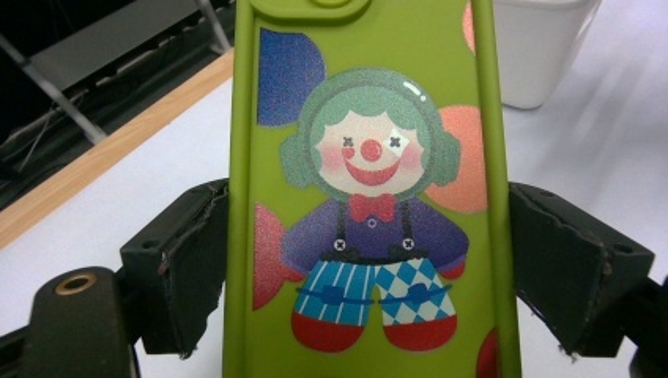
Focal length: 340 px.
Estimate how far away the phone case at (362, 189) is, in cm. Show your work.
Physical size ≈ 6.3 cm
Edges: (230, 189), (506, 189)
Size in pixels = 506 - 230 = 276 px
Distance from the camera = focal length × physical size / size in pixels = 340 × 6.3 / 276 = 7.8 cm
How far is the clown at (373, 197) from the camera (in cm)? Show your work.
Physical size ≈ 5.5 cm
Edges: (371, 68), (375, 304)
Size in pixels = √((375 - 371)² + (304 - 68)²) = 236 px
Distance from the camera = focal length × physical size / size in pixels = 340 × 5.5 / 236 = 7.9 cm
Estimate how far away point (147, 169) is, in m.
0.337
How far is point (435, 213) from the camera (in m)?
0.078
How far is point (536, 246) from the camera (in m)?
0.071
